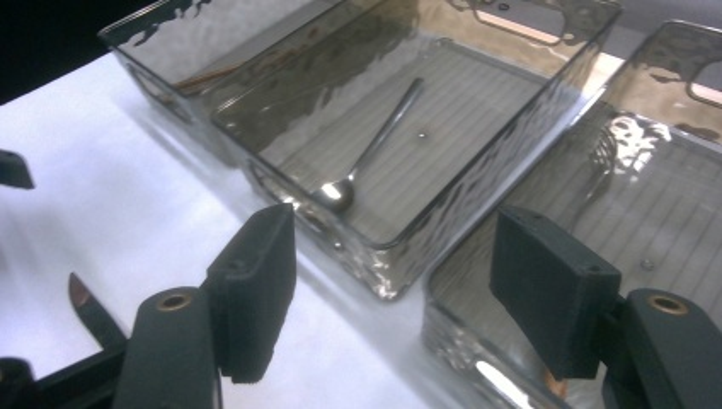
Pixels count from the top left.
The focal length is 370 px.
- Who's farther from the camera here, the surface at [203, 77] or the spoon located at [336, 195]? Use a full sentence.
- Of the surface at [203, 77] and the spoon located at [336, 195], the one farther from the camera is the surface at [203, 77].
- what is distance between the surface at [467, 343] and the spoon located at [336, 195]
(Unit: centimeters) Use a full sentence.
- From the surface at [467, 343] to the spoon located at [336, 195] it is 14.5 cm.
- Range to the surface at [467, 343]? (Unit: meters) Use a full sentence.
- The distance from the camera to the surface at [467, 343] is 0.158 m.
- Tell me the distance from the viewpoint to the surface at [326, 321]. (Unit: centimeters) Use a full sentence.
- The surface at [326, 321] sits 23.1 cm from the camera.
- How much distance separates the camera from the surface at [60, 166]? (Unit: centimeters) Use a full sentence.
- The surface at [60, 166] is at a depth of 33.5 cm.
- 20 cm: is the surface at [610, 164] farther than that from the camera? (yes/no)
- Yes.
